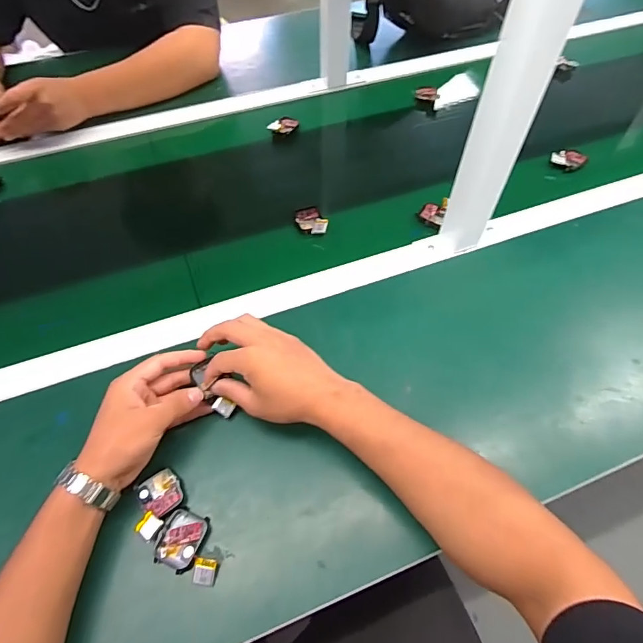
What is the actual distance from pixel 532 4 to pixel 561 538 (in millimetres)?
423

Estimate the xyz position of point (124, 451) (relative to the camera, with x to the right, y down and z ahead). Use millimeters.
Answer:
(-168, 111, 370)

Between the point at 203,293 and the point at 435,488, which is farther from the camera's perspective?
the point at 203,293

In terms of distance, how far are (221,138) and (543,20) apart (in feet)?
2.687

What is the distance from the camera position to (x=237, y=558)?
38.4cm

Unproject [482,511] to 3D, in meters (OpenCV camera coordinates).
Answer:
(0.126, 0.149, 0.339)

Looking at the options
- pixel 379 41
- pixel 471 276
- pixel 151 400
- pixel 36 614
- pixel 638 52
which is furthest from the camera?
pixel 638 52

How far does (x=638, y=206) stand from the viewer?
2.005ft

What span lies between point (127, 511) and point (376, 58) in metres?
0.913

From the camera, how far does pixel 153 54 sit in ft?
2.407

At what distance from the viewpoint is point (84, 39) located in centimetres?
91.5

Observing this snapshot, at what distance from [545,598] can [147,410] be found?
34.8cm

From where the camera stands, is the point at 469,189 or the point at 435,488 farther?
the point at 469,189

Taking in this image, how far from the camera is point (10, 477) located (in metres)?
0.445

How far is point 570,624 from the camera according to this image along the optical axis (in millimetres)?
304

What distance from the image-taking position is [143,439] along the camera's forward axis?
1.240ft

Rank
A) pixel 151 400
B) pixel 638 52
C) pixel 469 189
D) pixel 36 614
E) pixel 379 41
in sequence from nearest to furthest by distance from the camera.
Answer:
pixel 36 614 → pixel 151 400 → pixel 469 189 → pixel 379 41 → pixel 638 52

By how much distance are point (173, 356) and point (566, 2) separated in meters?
0.451

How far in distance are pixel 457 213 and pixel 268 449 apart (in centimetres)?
35.8

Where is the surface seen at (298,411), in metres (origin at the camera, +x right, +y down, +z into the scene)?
(-0.020, 0.080, 0.383)

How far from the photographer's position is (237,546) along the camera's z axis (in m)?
0.390

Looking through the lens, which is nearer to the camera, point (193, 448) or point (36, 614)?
point (36, 614)

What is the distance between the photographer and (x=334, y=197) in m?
1.003
